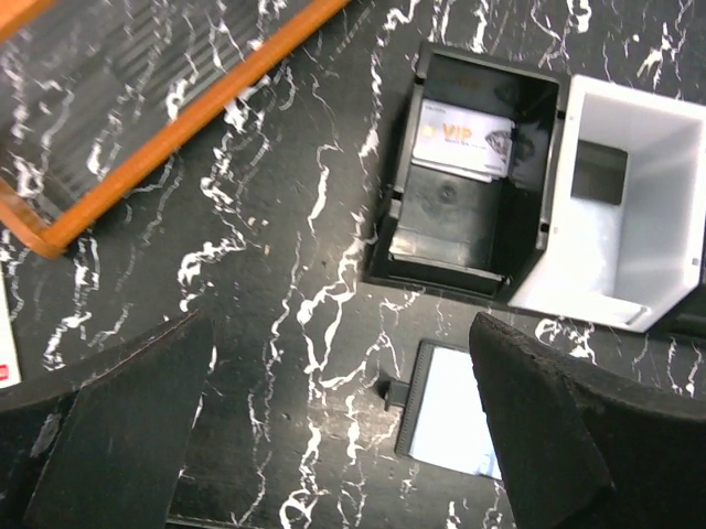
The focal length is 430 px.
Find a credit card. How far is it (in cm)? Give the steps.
Position in the image: (467, 140)
Edges: (456, 173), (471, 110)
Size in pixels = √((471 − 456)² + (173 − 110)²) = 65 px
True size ≈ 5.9 cm
Depth = focal length × true size / size in pixels = 430 × 5.9 / 65 = 39.0 cm
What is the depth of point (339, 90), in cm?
39.6
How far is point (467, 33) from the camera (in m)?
0.410
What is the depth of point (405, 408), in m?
0.374
